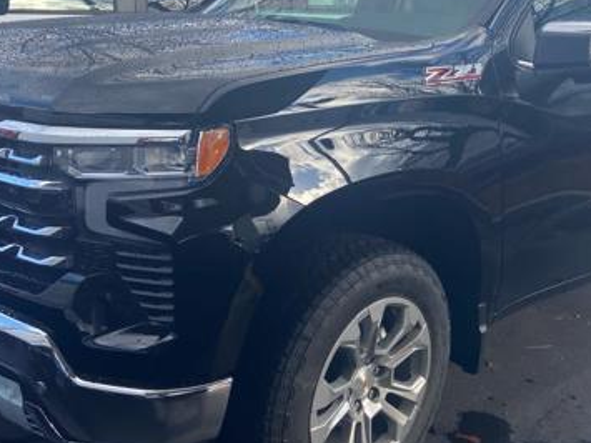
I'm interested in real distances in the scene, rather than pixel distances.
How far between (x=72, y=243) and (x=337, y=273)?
2.51 feet

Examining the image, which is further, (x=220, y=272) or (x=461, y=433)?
(x=461, y=433)

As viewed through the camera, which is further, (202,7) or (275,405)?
(202,7)

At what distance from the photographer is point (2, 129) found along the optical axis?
250cm

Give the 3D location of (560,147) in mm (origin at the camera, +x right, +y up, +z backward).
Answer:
(988, 275, -3339)

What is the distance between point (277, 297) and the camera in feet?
8.70

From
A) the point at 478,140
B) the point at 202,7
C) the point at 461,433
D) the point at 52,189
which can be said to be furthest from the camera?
the point at 202,7

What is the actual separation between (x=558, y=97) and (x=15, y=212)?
6.39ft

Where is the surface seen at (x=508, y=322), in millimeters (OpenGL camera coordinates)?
(1126, -533, -4798)

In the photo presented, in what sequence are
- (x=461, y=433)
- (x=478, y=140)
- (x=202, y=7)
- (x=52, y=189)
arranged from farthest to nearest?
1. (x=202, y=7)
2. (x=461, y=433)
3. (x=478, y=140)
4. (x=52, y=189)

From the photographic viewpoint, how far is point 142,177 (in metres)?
2.35

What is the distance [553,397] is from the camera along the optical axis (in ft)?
13.1

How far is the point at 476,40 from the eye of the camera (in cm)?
310

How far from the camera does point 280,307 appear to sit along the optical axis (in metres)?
2.64

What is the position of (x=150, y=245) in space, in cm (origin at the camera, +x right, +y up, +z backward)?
(-37, -6, -235)

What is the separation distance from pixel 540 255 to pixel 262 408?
1.38 metres

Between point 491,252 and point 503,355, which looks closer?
point 491,252

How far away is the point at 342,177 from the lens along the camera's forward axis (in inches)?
103

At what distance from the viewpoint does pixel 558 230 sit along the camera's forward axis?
11.4ft

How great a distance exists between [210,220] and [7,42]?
1.16 m

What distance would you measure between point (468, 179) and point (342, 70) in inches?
23.9

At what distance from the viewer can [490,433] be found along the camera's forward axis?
3.66 m

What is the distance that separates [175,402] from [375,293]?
69cm
